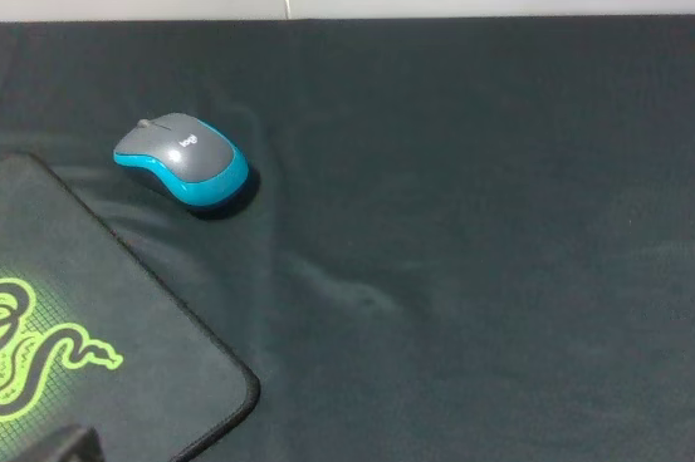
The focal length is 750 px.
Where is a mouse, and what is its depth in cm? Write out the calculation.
Location: (182, 157)
Edge pixels: (134, 126), (236, 194)
Size in the image = √((236 − 134)² + (194 − 126)²) = 123 px
Physical size ≈ 8.1 cm
Distance = focal length × physical size / size in the image = 750 × 8.1 / 123 = 49.4 cm
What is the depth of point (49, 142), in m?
0.54
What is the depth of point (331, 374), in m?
0.41
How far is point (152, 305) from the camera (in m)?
0.44
